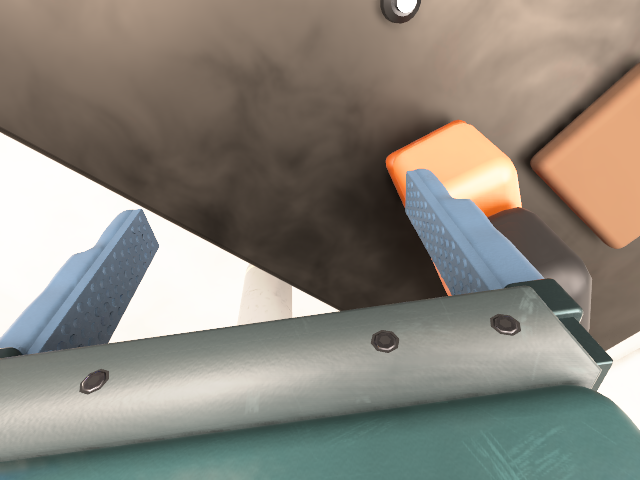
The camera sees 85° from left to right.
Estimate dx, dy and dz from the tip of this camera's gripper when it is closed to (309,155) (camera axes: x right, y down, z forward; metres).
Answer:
(0.010, -0.053, 0.121)

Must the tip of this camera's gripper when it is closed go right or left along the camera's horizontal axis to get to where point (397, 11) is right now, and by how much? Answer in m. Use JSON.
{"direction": "right", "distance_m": 0.065}

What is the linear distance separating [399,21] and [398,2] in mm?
14

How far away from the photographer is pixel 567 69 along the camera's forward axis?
25.0cm

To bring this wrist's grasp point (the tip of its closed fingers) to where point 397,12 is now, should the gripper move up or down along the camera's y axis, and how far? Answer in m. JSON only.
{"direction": "up", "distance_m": 0.126}

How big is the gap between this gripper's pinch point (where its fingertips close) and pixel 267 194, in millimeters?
142

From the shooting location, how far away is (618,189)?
0.933ft

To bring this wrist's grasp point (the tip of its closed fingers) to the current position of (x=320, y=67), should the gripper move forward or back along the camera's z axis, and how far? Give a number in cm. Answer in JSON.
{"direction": "forward", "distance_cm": 8.7}

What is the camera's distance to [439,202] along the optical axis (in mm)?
120

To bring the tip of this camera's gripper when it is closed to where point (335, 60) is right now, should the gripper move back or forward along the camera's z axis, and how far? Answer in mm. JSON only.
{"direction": "forward", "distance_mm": 85}

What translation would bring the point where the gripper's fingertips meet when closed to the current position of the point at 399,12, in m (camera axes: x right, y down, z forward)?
(0.067, -0.126, 0.062)

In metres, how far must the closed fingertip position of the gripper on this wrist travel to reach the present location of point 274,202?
0.144

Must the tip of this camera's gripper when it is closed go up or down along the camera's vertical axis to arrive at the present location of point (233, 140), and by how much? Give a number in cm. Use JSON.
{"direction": "up", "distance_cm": 6.1}

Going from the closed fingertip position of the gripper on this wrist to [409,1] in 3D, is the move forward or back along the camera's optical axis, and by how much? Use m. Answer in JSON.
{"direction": "forward", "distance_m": 0.054}

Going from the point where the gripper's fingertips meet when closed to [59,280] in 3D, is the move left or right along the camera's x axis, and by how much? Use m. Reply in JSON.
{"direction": "left", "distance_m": 0.063}

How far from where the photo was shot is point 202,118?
251 mm

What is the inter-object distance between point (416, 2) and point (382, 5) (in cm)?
2.1

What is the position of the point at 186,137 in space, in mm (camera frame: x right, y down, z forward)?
(-98, -76, 258)

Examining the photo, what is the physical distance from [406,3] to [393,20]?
0.044 ft

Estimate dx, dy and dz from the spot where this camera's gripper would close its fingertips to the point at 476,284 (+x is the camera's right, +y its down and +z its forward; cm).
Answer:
(5.8, 2.5, -6.1)
